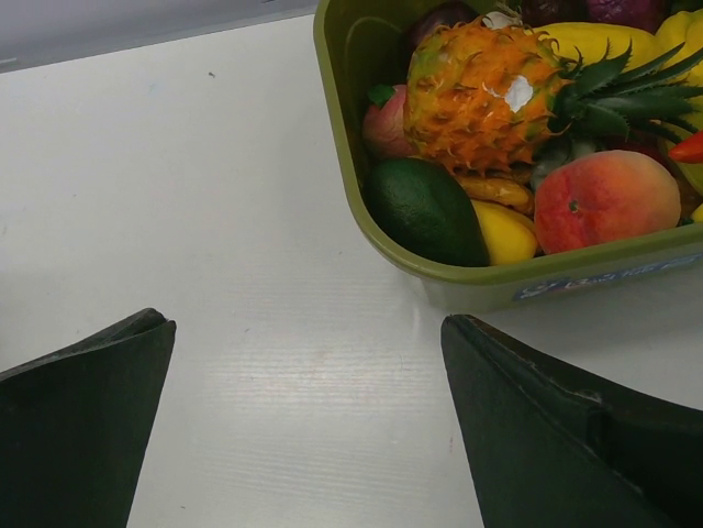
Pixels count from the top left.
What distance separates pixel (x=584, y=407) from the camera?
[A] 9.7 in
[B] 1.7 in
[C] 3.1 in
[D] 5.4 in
[C] 3.1 in

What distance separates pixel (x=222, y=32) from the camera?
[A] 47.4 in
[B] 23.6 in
[B] 23.6 in

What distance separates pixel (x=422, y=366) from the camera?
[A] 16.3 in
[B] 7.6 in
[A] 16.3 in

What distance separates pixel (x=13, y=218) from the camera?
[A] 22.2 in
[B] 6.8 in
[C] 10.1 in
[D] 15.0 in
[A] 22.2 in

